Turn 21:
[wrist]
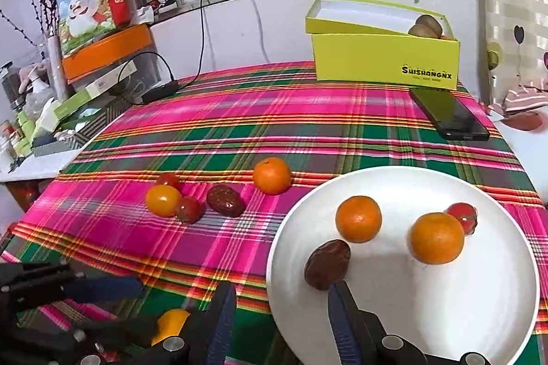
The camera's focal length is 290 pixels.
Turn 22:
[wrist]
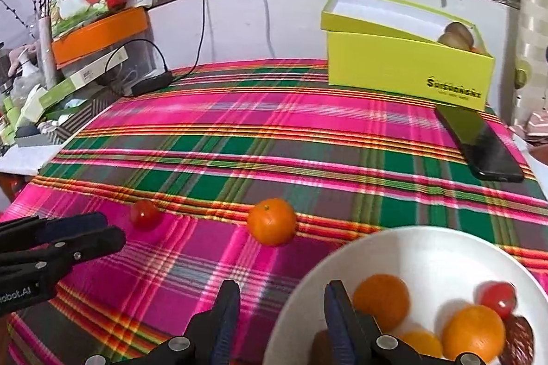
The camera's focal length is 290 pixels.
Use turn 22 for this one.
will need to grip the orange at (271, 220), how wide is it Around 36 millimeters, I'd say.
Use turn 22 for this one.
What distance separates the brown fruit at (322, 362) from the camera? Its depth is about 133 millimeters.
